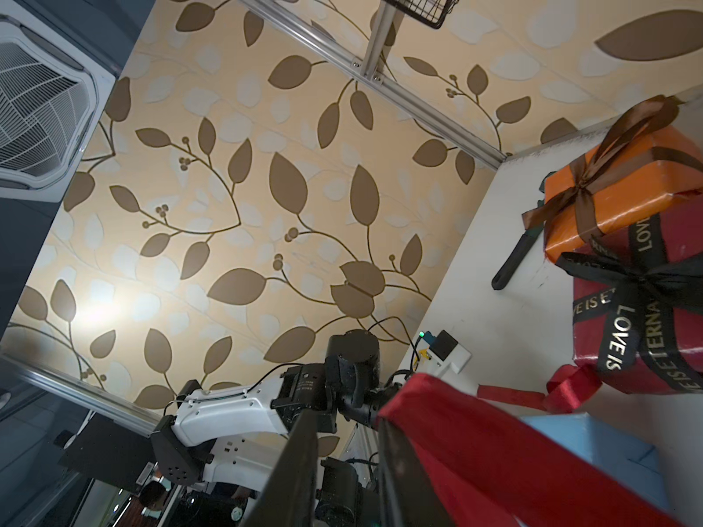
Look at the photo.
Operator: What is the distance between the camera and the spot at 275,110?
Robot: 77.6 cm.
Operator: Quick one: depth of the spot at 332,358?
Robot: 40.2 cm.
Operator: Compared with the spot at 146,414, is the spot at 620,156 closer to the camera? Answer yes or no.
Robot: Yes.
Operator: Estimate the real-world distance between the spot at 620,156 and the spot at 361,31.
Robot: 55.9 cm.
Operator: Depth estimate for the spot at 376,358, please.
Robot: 40.9 cm.
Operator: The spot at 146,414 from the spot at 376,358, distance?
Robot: 80.3 cm.
